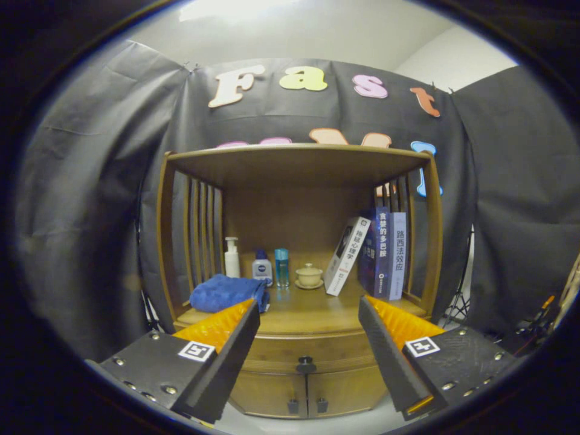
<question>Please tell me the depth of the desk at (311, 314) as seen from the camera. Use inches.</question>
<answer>It's 15.1 in away.</answer>
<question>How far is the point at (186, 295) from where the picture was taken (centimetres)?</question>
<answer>Estimated at 66.0 cm.</answer>
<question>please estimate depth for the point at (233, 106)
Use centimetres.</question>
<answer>I'd estimate 74.6 cm.</answer>
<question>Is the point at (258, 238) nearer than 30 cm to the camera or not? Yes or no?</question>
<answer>No.</answer>
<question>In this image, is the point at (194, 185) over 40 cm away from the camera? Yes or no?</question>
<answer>Yes.</answer>
